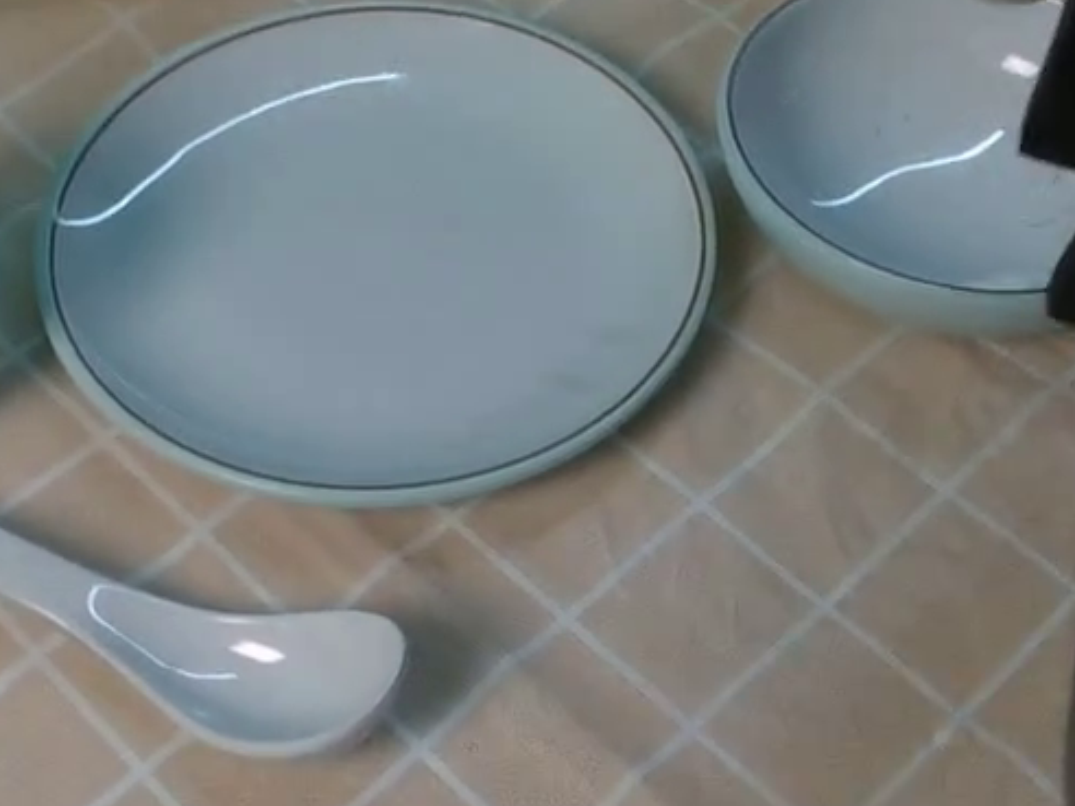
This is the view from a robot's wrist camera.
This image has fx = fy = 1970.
| the plate at (383, 232) span across | 179 mm |
| the plate at (383, 232) camera range | 544 mm |
